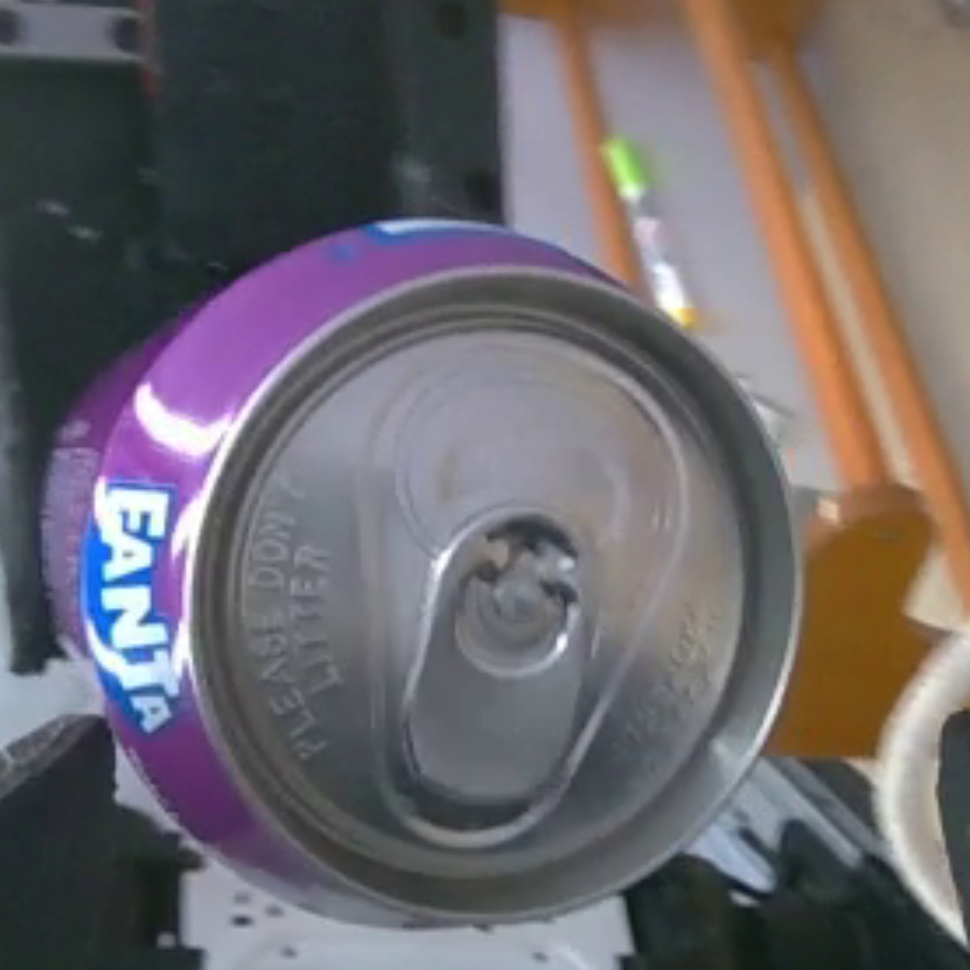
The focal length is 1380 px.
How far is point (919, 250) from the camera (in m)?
0.69
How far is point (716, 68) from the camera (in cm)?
55.0
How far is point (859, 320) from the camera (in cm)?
65.8
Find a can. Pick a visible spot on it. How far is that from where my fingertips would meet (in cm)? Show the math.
Where the fingertips would meet: at (527, 725), depth ≈ 15.0 cm
Can: at (432, 614), depth ≈ 11.0 cm
Ahead = object depth - fingertip depth = 11.0 - 15.0 = -4.0 cm
Right of the fingertips ≈ -0.7 cm
Down from the fingertips ≈ -1.3 cm
Total distance = √(ahead² + right² + down²) = √((-4.0)² + (-0.7)² + (-1.3)²) = 4.3 cm
